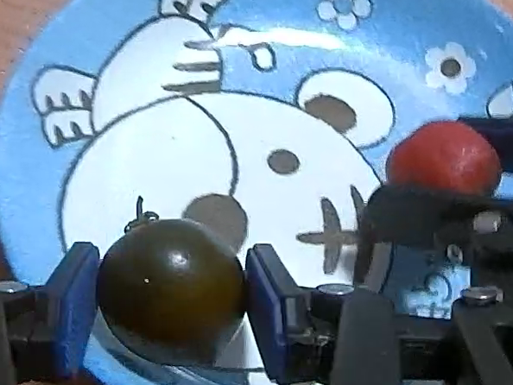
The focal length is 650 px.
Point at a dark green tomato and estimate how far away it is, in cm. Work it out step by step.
Pixel: (172, 281)
Edges: (170, 218), (170, 343)
Size in pixels = 343 - 218 = 125 px
Real size: about 3.0 cm
Depth = focal length * real size / size in pixels = 650 * 3.0 / 125 = 15.6 cm
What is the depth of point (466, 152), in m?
0.170
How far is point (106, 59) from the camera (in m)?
0.236
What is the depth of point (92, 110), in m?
0.225
